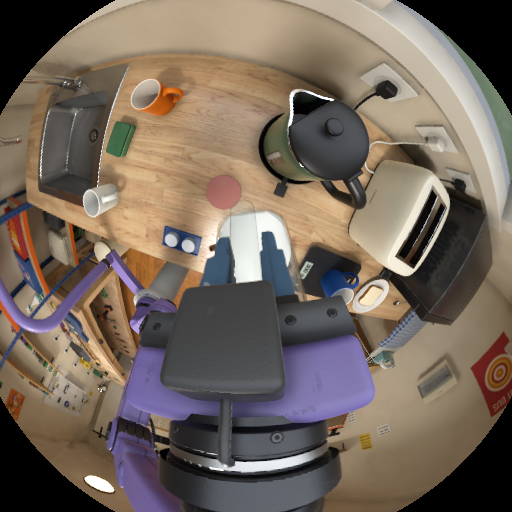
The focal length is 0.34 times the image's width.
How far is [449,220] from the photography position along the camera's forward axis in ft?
0.91

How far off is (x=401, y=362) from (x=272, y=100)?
1.98 metres

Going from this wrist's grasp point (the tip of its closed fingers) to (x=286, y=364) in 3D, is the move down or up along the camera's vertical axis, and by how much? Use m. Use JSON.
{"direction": "down", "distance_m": 0.044}

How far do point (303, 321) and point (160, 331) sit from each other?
63 mm

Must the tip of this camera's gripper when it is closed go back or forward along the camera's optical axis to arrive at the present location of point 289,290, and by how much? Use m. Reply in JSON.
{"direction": "back", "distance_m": 0.066}

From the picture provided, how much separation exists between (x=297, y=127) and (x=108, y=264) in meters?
0.61

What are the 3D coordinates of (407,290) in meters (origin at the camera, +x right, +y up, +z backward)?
(0.469, -0.107, -0.396)

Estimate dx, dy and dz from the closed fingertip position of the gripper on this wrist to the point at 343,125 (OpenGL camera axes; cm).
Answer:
(11.7, 15.6, -0.1)

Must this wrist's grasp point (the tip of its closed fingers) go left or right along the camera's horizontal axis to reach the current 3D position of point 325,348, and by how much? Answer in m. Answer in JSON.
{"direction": "right", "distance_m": 0.032}

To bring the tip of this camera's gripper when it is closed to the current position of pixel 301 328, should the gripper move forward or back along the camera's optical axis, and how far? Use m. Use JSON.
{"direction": "back", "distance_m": 0.096}

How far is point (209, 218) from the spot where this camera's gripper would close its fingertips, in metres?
0.33

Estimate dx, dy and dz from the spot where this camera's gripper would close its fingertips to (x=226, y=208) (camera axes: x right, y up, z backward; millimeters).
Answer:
(-67, 113, -275)

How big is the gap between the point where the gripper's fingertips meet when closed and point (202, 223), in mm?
339

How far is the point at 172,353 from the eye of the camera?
0.04 metres

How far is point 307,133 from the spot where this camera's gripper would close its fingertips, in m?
0.16

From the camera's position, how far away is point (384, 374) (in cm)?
110.3

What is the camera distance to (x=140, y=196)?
408 mm

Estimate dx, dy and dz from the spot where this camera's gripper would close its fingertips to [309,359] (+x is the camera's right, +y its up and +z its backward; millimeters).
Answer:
(26, -43, 107)

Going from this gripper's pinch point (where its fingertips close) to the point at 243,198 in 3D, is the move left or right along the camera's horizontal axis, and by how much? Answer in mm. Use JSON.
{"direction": "left", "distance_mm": 24}

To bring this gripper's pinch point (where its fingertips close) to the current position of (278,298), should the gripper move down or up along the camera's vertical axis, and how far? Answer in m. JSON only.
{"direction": "down", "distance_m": 0.029}
